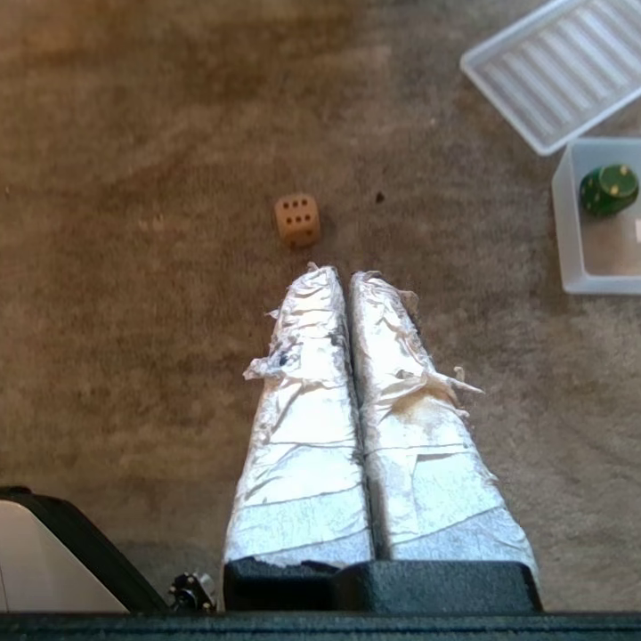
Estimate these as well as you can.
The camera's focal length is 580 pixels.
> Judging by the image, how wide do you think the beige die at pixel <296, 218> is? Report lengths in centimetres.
Roughly 5.5 centimetres.
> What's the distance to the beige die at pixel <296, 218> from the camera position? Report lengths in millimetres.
Roughly 704 millimetres.
